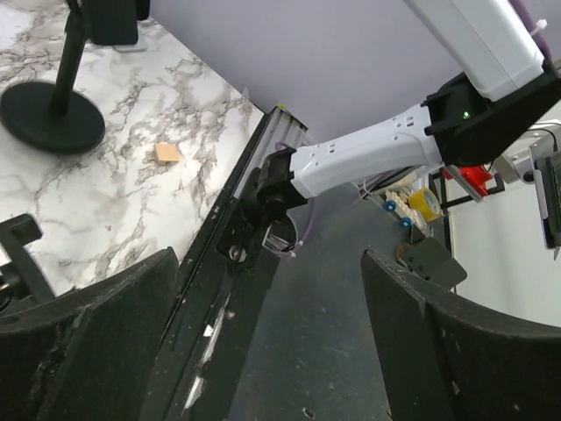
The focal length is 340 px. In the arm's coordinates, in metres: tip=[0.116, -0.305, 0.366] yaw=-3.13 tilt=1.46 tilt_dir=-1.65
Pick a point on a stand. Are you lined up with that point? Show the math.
Stand: at (46, 114)
Where the gripper would land if lowered vertically: (91, 361)
Error right in the picture ≈ -0.134 m
Error up in the picture ≈ 0.267 m
Picture right, in the arm's axes = (cos(yaw), sin(yaw)) = (cos(-3.13), sin(-3.13)) = (-1.000, -0.012)
Picture up, in the arm's axes = (-sin(yaw), cos(yaw)) = (0.012, -1.000)
Move = error right · picture right + error up · picture up = -0.134 · (-1.000, -0.012) + 0.267 · (0.012, -1.000) = (0.137, -0.265) m
Goal = tip + move = (0.116, -0.305) + (0.137, -0.265) = (0.253, -0.570) m
Length of the move = √(0.137² + (-0.265)²) = 0.298 m
Lined up (within 0.02 m)? 0.298 ≥ 0.02, so no
